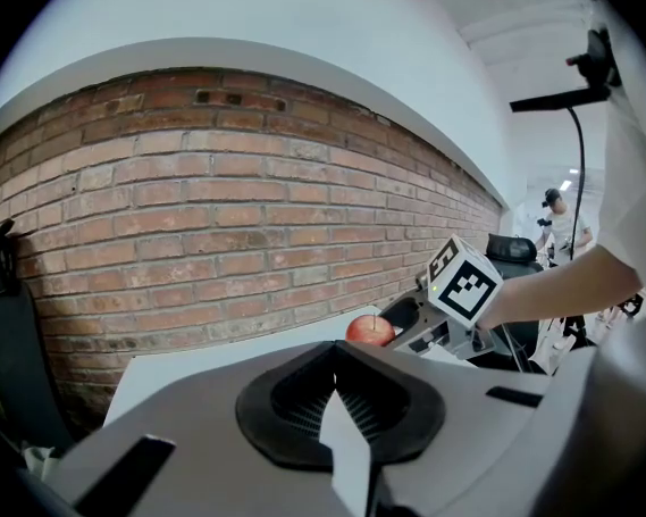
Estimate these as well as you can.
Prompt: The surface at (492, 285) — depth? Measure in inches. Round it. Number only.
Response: 5

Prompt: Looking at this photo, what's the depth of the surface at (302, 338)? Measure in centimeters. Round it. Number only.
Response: 47

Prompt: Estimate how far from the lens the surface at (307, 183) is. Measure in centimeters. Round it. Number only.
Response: 45

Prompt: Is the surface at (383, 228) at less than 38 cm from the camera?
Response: No.

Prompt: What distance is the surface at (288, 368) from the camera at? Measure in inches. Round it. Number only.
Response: 3

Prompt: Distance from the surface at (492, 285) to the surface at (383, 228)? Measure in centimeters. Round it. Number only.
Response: 50

